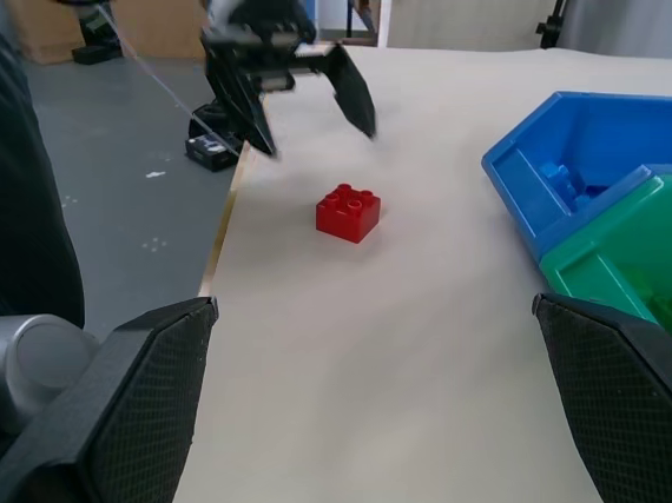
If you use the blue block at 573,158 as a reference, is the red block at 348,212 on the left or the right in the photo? Left
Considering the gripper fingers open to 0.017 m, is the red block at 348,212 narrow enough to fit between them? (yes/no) No
